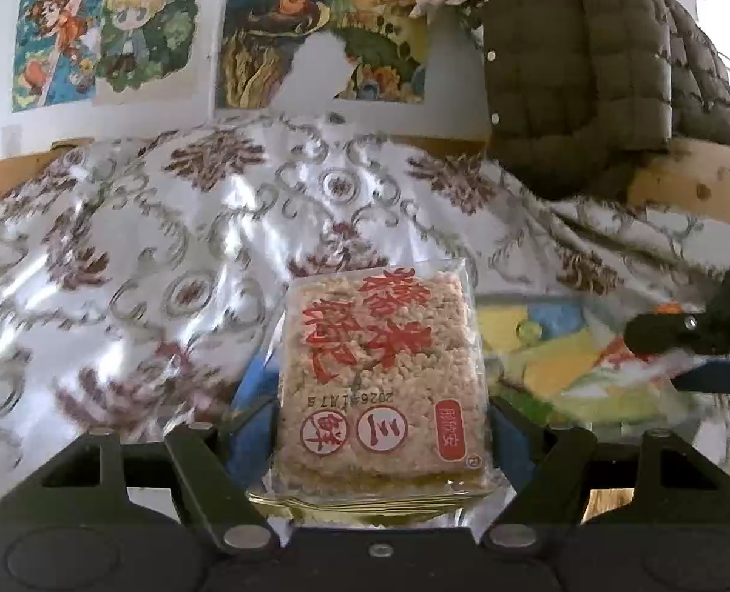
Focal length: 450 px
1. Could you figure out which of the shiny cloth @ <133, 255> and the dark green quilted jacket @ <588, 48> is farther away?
I'd go with the dark green quilted jacket.
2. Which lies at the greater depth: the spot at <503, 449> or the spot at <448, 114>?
The spot at <448, 114> is more distant.
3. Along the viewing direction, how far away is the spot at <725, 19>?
107.5 cm from the camera.
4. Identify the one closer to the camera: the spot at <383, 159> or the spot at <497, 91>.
It looks like the spot at <383, 159> is nearer.
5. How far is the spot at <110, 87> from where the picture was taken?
About 88.9 cm.
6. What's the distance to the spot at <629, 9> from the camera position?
Approximately 61.0 cm.
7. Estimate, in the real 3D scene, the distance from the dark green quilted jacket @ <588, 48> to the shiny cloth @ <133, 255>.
Straight line: 84.3 cm.
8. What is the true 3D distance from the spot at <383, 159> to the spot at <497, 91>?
roughly 35.5 cm
